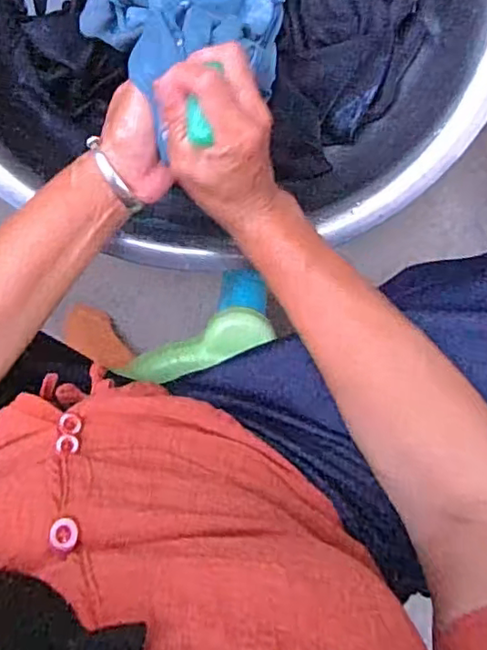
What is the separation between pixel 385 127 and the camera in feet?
1.837

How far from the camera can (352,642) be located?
24.2 centimetres

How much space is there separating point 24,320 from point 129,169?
10.9 cm

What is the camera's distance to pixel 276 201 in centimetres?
38.8

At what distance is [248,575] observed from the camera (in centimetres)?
24.9

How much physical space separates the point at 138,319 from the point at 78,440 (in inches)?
15.72

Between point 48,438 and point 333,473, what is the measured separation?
171 millimetres

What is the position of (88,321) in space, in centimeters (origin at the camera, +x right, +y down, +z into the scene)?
(-17.1, -1.0, 64.8)

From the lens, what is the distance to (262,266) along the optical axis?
15.05 inches

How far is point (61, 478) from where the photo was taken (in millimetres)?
292

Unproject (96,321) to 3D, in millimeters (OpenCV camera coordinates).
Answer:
(-166, -10, 662)

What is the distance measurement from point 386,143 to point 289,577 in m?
0.418

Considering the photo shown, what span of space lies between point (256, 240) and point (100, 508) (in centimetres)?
17.8

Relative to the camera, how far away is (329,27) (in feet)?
1.748

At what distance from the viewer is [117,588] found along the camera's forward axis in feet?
0.809

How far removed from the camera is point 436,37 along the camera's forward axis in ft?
1.796

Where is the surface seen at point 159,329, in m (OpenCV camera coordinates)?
(-0.103, -0.003, 0.717)
